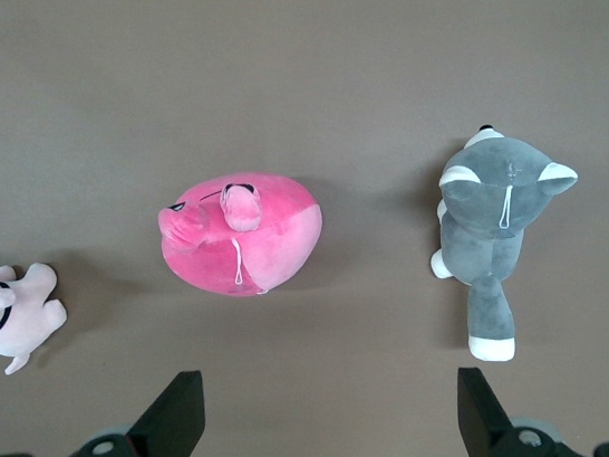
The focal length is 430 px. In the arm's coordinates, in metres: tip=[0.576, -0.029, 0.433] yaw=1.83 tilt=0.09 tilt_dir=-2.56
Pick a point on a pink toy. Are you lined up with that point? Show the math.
Pink toy: at (241, 231)
Going straight down, the gripper lands at: (357, 251)
Error right in the picture: about -0.113 m
Error up in the picture: about 0.040 m
Picture right, in the arm's axes = (cos(yaw), sin(yaw)) = (cos(1.83), sin(1.83)) = (-0.256, 0.967)
Picture up, in the arm's axes = (-sin(yaw), cos(yaw)) = (-0.967, -0.256)
Move = error right * picture right + error up * picture up = -0.113 * (-0.256, 0.967) + 0.040 * (-0.967, -0.256) = (-0.010, -0.120) m
New position = tip + move = (0.576, -0.029) + (-0.010, -0.120) = (0.566, -0.149) m
Length of the move = sqrt((-0.010)^2 + (-0.120)^2) = 0.120 m
Lined up (within 0.02 m)? 0.120 >= 0.02, so no
